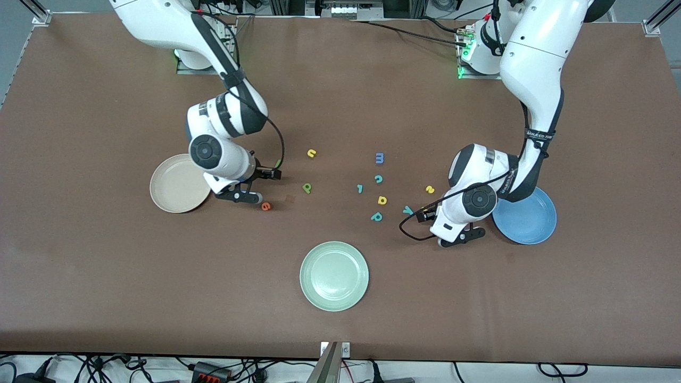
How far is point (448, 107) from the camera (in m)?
1.218
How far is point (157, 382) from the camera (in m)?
0.950
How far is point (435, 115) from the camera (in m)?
1.209
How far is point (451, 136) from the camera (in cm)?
118.3
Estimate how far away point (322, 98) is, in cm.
122.3
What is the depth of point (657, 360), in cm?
96.1
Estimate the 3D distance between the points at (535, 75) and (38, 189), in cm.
143.3
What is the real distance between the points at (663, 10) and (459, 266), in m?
1.248
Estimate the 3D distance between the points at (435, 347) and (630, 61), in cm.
125.9
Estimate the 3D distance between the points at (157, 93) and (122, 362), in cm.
87.2
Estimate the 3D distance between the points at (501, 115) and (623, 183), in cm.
43.8
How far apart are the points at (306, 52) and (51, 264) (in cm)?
107.2
